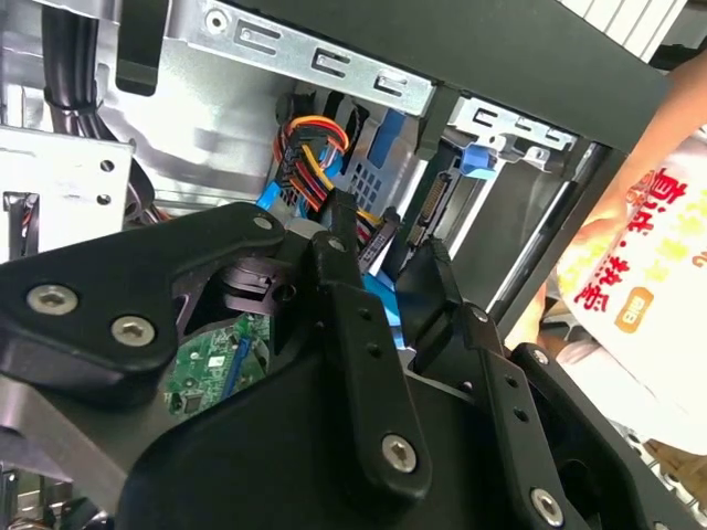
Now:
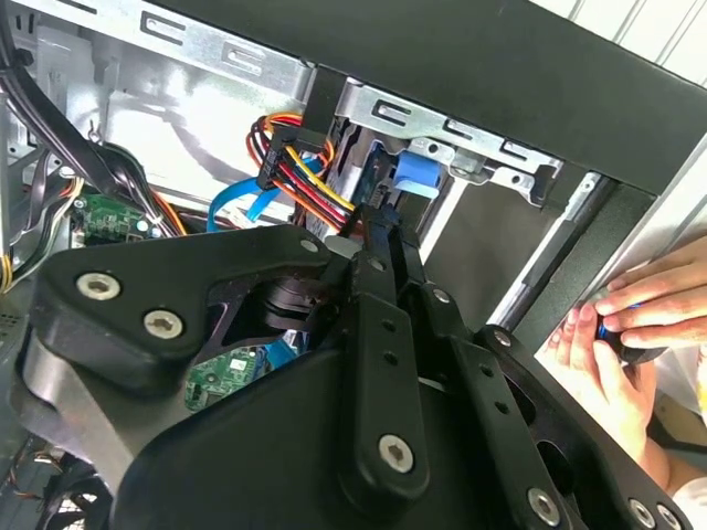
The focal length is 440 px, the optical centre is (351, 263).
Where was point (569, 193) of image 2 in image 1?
[578, 161]
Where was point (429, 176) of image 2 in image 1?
[483, 161]
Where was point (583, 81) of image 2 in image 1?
[605, 79]
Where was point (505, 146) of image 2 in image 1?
[548, 132]
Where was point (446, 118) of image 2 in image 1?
[518, 116]
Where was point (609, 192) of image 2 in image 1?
[602, 156]
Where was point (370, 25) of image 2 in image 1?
[488, 49]
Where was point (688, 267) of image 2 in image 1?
hidden
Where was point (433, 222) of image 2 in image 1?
[477, 198]
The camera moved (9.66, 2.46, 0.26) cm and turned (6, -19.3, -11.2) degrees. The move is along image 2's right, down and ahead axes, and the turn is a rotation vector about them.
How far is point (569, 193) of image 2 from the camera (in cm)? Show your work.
In image 1: (578, 161)
Lens distortion: small
Corrected for the turn = (578, 161) rotated by (-6, 19.3, 11.2) degrees = (826, 262)
Parallax in x = 826 − 569 = 257 px
Pixels from centre = 826 − 351 = 475 px
Depth = (focal length × move right − pixels from centre × move ahead) ÷ parallax = (440 × 9.66 − 475 × 0.26) ÷ 257 = (4250.4 − 123.5) ÷ 257 = 4126.9 ÷ 257 = 16.1 cm
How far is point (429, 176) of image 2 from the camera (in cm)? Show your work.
In image 1: (483, 161)
Lens distortion: small
Corrected for the turn = (483, 161) rotated by (-6, 19.3, 11.2) degrees = (683, 242)
Parallax in x = 683 − 429 = 254 px
Pixels from centre = 683 − 351 = 332 px
Depth = (focal length × move right − pixels from centre × move ahead) ÷ parallax = (440 × 9.66 − 332 × 0.26) ÷ 254 = (4250.4 − 86.32) ÷ 254 = 4164.08 ÷ 254 = 16.4 cm
